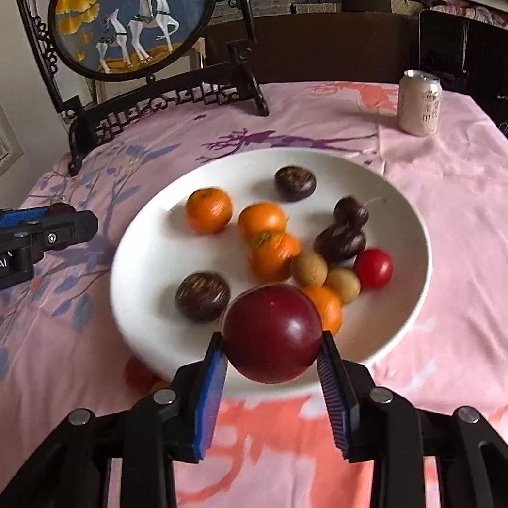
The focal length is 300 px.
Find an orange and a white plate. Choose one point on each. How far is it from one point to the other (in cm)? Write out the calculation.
Orange: pixel (209, 207), depth: about 25.3 cm
White plate: pixel (158, 251), depth: about 26.1 cm
Gap in the image plane: about 6.3 cm
Depth gap = 26.1 - 25.3 = 0.8 cm
Total distance = sqrt(gap in the image plane^2 + depth gap^2) = sqrt(6.3^2 + 0.8^2) = 6.4 cm
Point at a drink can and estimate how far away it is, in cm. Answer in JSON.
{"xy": [419, 89], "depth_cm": 31.9}
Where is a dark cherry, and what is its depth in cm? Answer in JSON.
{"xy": [352, 214], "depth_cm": 23.8}
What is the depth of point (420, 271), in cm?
18.9
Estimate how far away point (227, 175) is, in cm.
30.6
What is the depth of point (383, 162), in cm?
30.9
